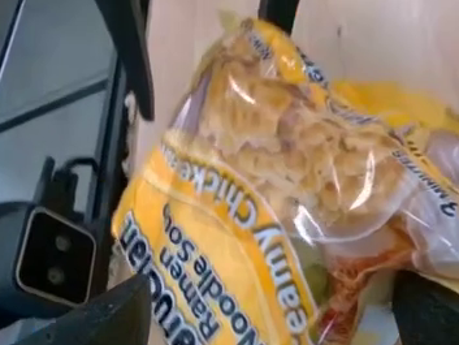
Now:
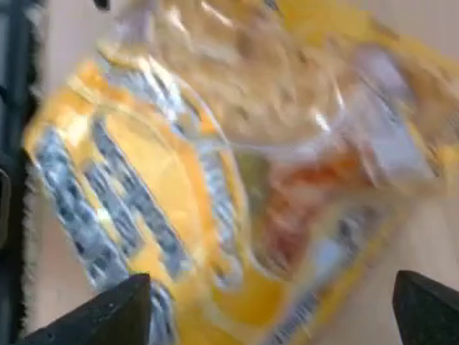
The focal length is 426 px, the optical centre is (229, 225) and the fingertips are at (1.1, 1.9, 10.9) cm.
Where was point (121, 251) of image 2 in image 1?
[200, 335]
